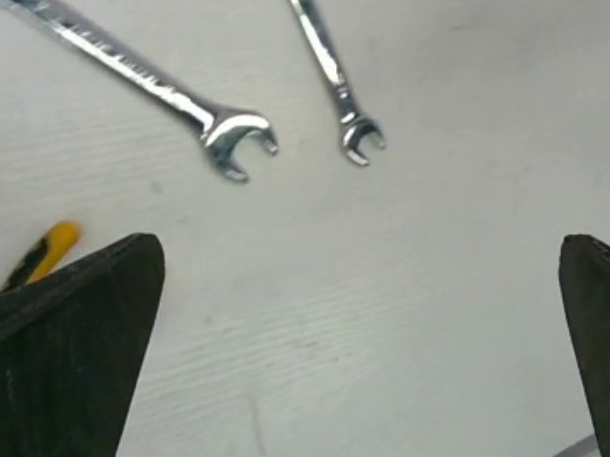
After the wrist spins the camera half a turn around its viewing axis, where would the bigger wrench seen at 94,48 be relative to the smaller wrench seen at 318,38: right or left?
right
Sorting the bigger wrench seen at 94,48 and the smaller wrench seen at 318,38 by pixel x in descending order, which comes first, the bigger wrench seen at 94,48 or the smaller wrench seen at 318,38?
the smaller wrench
